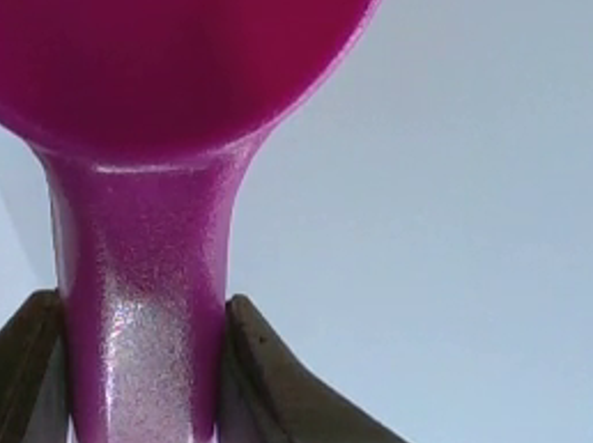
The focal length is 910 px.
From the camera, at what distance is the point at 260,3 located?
0.097m

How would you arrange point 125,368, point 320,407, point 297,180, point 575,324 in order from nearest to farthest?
point 320,407 → point 125,368 → point 575,324 → point 297,180

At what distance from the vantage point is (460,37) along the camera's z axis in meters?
0.682

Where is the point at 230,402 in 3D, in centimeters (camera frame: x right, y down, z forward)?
(-0.8, 2.2, 11.0)

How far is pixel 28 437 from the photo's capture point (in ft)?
0.275

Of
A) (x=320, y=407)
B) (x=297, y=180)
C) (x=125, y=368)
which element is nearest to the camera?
(x=320, y=407)

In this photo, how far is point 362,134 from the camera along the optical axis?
730 mm

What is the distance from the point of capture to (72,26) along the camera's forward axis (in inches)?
3.66

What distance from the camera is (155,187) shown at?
102mm

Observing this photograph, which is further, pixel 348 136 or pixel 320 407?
pixel 348 136

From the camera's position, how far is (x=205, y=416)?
0.128 metres

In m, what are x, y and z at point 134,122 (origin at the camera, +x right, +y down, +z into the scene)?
(-0.017, -0.011, 0.095)

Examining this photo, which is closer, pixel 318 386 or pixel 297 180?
pixel 318 386

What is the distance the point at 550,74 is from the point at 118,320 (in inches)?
23.31

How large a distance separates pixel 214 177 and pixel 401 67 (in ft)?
2.028

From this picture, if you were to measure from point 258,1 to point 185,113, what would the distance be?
1.4cm

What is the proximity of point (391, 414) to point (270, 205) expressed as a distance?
0.650 ft

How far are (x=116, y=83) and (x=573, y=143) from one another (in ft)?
1.991

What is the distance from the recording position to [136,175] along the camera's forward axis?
0.101 m

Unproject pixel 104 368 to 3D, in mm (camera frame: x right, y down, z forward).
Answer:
(-25, 19, 118)

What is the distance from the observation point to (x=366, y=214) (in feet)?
2.437

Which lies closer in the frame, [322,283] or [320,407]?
[320,407]
